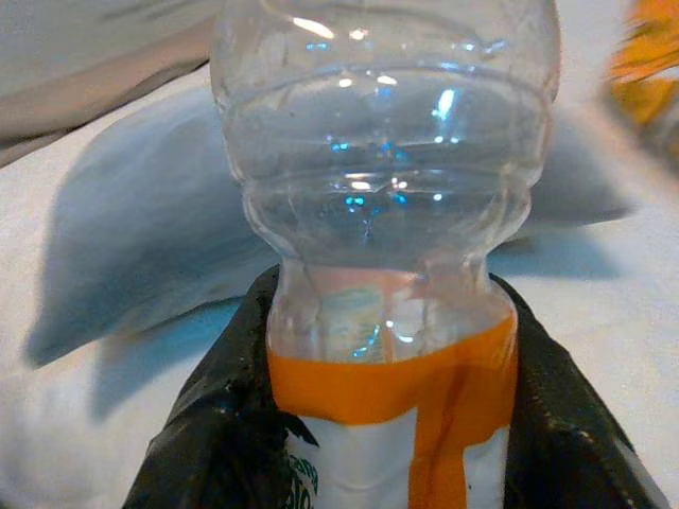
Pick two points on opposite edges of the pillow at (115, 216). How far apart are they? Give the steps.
Physical span ≈ 13.3 cm
Edge pixels: (87, 147), (159, 321)
Apparent span = √((159 - 87)² + (321 - 147)²) = 188 px
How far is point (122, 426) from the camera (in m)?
0.30
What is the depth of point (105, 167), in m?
0.28
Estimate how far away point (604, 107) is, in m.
0.48
